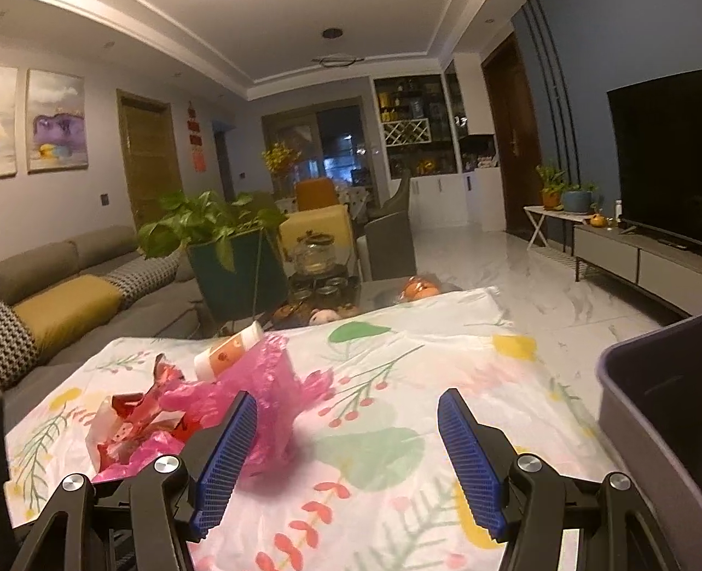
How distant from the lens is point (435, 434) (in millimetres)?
212

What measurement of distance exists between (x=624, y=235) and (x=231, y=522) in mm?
2180

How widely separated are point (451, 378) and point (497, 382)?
0.134 ft

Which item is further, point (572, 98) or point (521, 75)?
point (521, 75)

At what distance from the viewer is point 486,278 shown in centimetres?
236.2

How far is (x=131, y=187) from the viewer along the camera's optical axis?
2391 millimetres

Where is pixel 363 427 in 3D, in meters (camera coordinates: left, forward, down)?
(-0.010, 0.238, 0.105)

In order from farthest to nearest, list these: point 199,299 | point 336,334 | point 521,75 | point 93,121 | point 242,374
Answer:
point 521,75, point 93,121, point 199,299, point 336,334, point 242,374

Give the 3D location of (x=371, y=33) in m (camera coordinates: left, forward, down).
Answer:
(-0.238, 3.169, -2.975)

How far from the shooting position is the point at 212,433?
0.284 feet

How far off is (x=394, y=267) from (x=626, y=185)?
1627mm

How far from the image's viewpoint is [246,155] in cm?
469.0

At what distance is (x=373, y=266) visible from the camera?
6.889 feet

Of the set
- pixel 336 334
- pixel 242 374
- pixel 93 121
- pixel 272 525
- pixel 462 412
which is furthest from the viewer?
pixel 93 121

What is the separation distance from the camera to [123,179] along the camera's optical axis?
226.4 cm

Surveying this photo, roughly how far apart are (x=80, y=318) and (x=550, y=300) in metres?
2.50

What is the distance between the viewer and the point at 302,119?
4.54 meters

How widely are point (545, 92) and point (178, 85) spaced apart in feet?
12.28

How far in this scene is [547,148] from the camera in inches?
103.77

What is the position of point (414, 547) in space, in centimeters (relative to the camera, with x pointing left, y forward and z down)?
(-3.4, 13.5, 13.5)

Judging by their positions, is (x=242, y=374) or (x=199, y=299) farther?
(x=199, y=299)

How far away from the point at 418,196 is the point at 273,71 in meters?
2.71

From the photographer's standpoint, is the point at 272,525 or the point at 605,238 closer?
the point at 272,525
